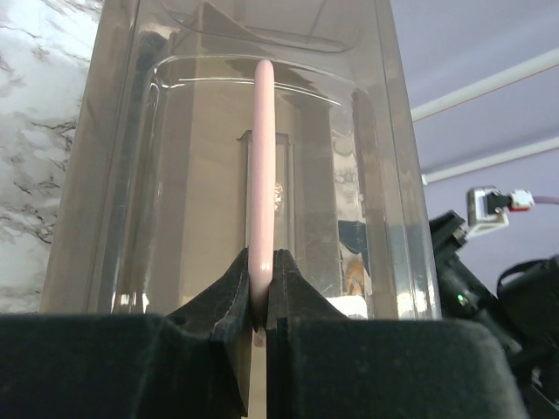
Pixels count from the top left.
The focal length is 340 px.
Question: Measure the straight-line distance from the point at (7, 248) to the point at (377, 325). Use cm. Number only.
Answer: 36.2

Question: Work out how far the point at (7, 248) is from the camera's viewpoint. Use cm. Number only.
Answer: 29.6

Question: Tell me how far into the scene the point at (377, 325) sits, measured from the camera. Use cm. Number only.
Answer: 3.4

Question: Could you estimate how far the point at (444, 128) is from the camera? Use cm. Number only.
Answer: 77.1

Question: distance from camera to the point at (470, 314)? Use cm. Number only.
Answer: 32.1

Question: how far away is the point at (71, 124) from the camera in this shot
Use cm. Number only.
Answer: 35.8

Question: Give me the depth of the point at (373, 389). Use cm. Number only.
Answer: 3.0

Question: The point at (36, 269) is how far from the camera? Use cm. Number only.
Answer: 30.7

